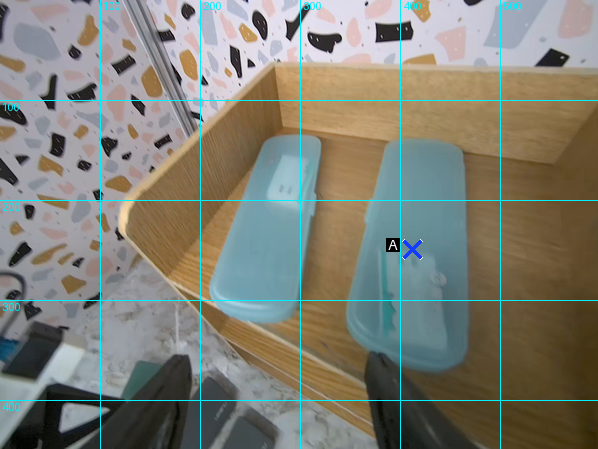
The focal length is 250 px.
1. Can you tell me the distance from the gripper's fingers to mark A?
15.1 cm
